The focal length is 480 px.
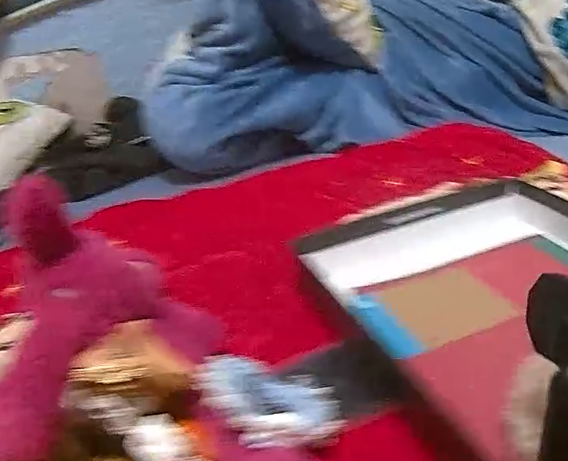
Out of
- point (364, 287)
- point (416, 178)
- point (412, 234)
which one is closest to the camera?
point (364, 287)

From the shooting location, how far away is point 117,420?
0.182m

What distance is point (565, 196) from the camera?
434mm

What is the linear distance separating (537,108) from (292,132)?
0.437m

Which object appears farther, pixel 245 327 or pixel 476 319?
pixel 245 327

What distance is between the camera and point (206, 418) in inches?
8.01

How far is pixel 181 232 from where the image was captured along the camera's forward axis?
538 millimetres

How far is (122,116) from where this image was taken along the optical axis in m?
1.132

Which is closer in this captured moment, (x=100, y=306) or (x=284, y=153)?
(x=100, y=306)

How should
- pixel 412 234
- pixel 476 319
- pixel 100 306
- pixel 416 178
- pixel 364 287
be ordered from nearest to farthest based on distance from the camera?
1. pixel 100 306
2. pixel 476 319
3. pixel 364 287
4. pixel 412 234
5. pixel 416 178

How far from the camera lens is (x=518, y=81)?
780 millimetres

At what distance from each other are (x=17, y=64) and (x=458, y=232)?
1236 mm

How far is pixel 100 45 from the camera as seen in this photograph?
1133mm

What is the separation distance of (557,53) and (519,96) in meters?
0.112

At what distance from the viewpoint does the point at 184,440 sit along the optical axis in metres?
0.186

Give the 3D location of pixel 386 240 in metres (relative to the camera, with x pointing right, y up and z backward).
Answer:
(0.078, -0.007, -0.363)

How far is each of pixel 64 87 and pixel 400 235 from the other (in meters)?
1.119

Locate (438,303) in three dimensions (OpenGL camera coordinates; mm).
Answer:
(99, -45, -295)

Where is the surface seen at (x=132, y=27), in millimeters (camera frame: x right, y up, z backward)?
(-399, 540, -1127)

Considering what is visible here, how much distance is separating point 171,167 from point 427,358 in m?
0.763

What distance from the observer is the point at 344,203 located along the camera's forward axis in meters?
0.525

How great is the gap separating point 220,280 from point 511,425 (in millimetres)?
286

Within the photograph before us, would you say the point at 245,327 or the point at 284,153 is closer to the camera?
the point at 245,327
